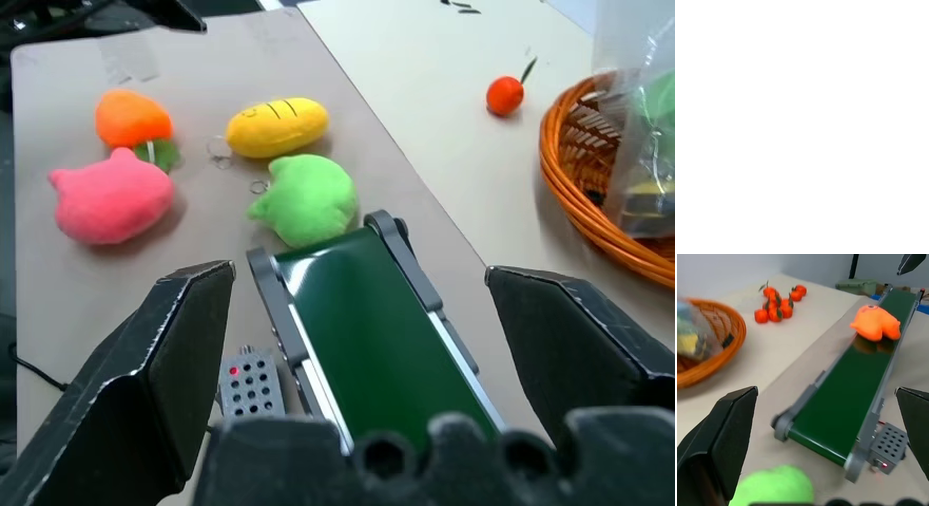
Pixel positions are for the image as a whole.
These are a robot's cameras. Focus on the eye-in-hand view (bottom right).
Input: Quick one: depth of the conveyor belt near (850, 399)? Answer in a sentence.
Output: Looking through the camera, the conveyor belt near (850, 399) is about 288 millimeters away.
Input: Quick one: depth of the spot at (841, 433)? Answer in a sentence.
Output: Looking through the camera, the spot at (841, 433) is about 246 millimeters away.
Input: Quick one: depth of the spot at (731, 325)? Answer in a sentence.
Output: Looking through the camera, the spot at (731, 325) is about 444 millimeters away.
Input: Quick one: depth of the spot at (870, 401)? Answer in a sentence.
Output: Looking through the camera, the spot at (870, 401) is about 285 millimeters away.
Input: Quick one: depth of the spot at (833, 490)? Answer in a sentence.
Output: Looking through the camera, the spot at (833, 490) is about 257 millimeters away.
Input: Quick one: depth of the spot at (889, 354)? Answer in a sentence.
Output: Looking through the camera, the spot at (889, 354) is about 371 millimeters away.
